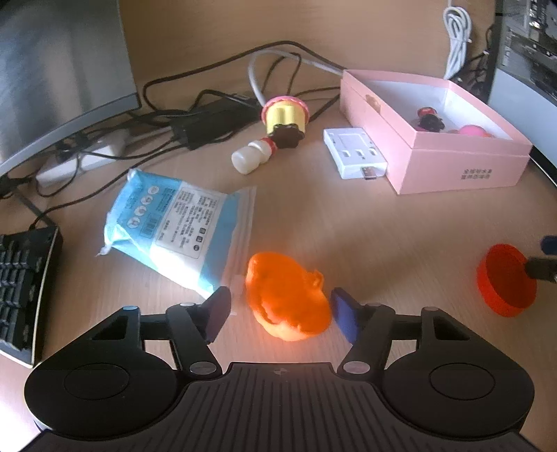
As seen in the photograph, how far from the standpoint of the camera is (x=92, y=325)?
158 mm

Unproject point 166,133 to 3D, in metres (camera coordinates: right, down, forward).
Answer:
(-0.170, -0.145, 0.338)

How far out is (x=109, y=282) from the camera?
0.605ft

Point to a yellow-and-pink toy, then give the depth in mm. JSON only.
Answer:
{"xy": [284, 118], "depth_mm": 264}

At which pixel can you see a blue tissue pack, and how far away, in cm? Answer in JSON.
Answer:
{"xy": [174, 223], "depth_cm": 16.5}

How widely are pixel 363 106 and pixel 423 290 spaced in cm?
21.0

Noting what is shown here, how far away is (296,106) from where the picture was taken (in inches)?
10.59

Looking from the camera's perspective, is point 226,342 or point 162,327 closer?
point 162,327

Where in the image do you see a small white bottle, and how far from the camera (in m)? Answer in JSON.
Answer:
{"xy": [252, 156], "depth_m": 0.252}

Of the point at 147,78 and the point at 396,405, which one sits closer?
the point at 396,405

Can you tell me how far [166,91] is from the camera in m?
0.326

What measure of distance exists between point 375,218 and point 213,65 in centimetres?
27.2

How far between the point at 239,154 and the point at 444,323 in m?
0.226

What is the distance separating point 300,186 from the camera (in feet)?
0.801

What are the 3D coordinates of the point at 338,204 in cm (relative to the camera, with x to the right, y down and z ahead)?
(5.0, -2.4, 22.7)

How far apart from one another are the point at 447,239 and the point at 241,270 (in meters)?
0.173

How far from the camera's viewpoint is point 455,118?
1.065 ft

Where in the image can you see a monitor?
(52, 70)

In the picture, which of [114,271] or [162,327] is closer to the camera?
[162,327]

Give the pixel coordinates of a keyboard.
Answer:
[24, 289]

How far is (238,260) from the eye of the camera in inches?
6.76

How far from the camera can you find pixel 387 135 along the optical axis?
0.228 metres

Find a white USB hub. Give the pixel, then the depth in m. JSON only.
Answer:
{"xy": [353, 153], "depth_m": 0.247}
